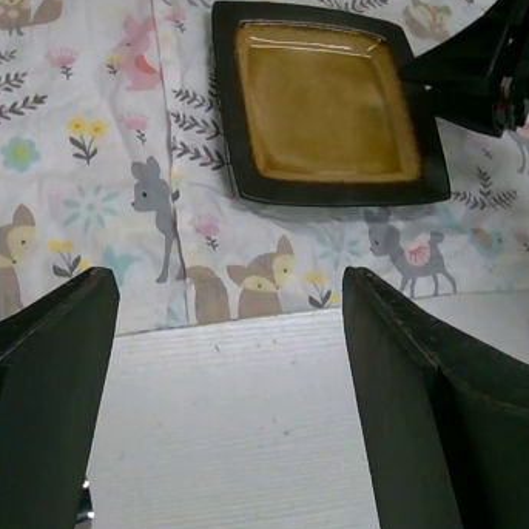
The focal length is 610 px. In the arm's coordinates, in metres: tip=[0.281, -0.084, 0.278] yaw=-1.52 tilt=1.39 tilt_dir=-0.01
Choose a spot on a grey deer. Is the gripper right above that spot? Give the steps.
Grey deer: pixel (421, 261)
Where the gripper would land: (113, 432)
Error right in the picture ≈ 0.238 m
Error up in the picture ≈ 0.143 m
Picture right, in the arm's axes = (cos(yaw), sin(yaw)) = (cos(-1.52), sin(-1.52)) = (0.051, -0.999)
Picture up, in the arm's axes = (-sin(yaw), cos(yaw)) = (0.999, 0.051)
Move = error right × picture right + error up × picture up = 0.238 × (0.051, -0.999) + 0.143 × (0.999, 0.051) = (0.155, -0.230) m
Goal = tip + move = (0.281, -0.084) + (0.155, -0.230) = (0.436, -0.314) m
Distance to move = √(0.155² + (-0.230)²) = 0.277 m
Lined up (within 0.02 m)? 0.277 ≥ 0.02, so no
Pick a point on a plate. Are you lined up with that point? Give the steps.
Plate: pixel (326, 130)
Where the gripper would land: (113, 432)
Error right in the picture ≈ 0.155 m
Error up in the picture ≈ 0.251 m
Picture right, in the arm's axes = (cos(yaw), sin(yaw)) = (cos(-1.52), sin(-1.52)) = (0.051, -0.999)
Picture up, in the arm's axes = (-sin(yaw), cos(yaw)) = (0.999, 0.051)
Move = error right × picture right + error up × picture up = 0.155 × (0.051, -0.999) + 0.251 × (0.999, 0.051) = (0.259, -0.142) m
Goal = tip + move = (0.281, -0.084) + (0.259, -0.142) = (0.540, -0.226) m
Distance to move = √(0.259² + (-0.142)²) = 0.295 m
Lined up (within 0.02 m)? 0.295 ≥ 0.02, so no
